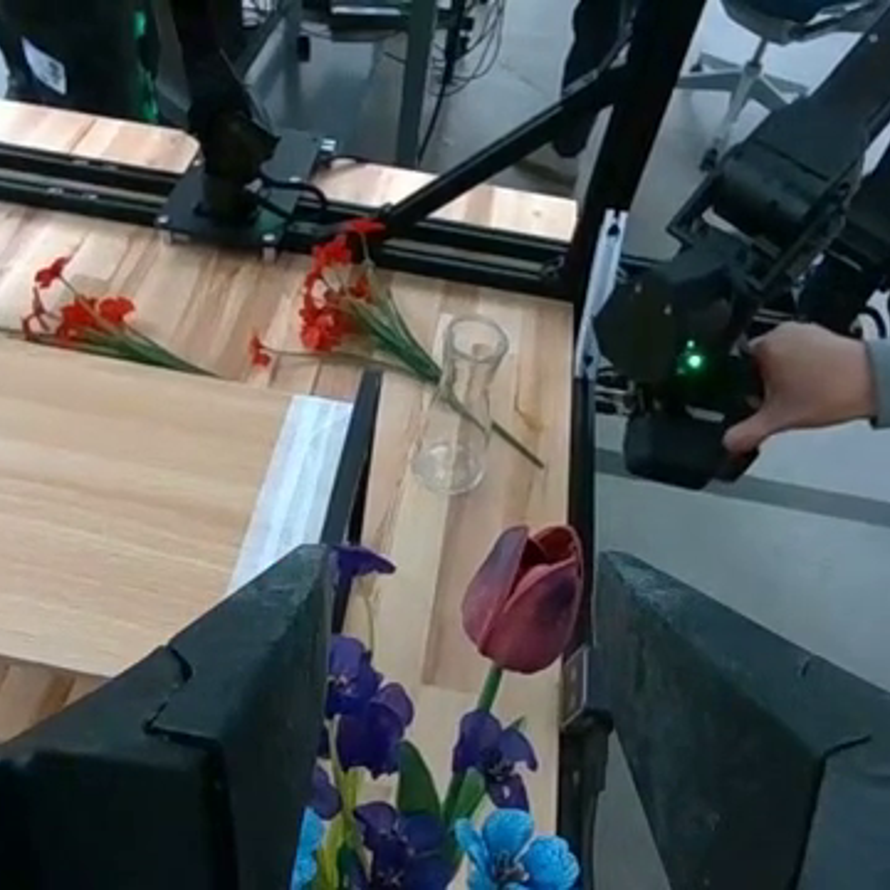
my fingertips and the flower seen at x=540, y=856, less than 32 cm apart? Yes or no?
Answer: yes
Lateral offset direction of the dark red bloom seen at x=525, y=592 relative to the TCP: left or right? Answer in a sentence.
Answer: Relative to the gripper, the dark red bloom seen at x=525, y=592 is on the right.
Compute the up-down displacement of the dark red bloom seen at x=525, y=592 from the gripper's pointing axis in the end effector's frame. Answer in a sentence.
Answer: The gripper-frame vertical offset from the gripper line to the dark red bloom seen at x=525, y=592 comes out to 6.4 cm down.
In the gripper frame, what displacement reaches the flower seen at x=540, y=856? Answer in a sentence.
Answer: The fingertips will meet the flower seen at x=540, y=856 after a gripper-frame move of 2.7 cm right, 11.8 cm down and 6.5 cm forward.
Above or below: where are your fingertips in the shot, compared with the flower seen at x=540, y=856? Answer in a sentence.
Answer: The fingertips appear above the flower seen at x=540, y=856 in the shot.
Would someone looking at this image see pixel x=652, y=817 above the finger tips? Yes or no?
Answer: No.
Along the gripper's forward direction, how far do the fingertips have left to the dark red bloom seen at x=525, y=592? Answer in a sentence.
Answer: The gripper's remaining advance to be level with the dark red bloom seen at x=525, y=592 is 11.1 cm.
